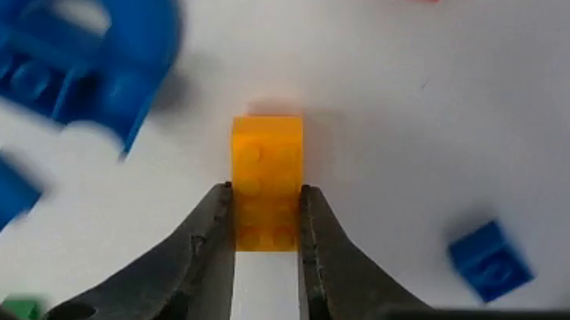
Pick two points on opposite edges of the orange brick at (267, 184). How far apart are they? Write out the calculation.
Actual size ≈ 1.5 cm
Edge pixels: (233, 184), (302, 184)
Apparent size = 302 - 233 = 69 px
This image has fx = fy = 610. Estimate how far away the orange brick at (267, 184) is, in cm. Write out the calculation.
Distance from the camera = focal length × actual size / apparent size = 610 × 1.5 / 69 = 13.3 cm
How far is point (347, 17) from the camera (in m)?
0.135
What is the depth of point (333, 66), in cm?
14.1
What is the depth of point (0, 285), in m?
0.175
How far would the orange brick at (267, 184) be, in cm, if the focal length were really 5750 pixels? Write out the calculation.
Distance from the camera = focal length × actual size / apparent size = 5750 × 1.5 / 69 = 125.0 cm
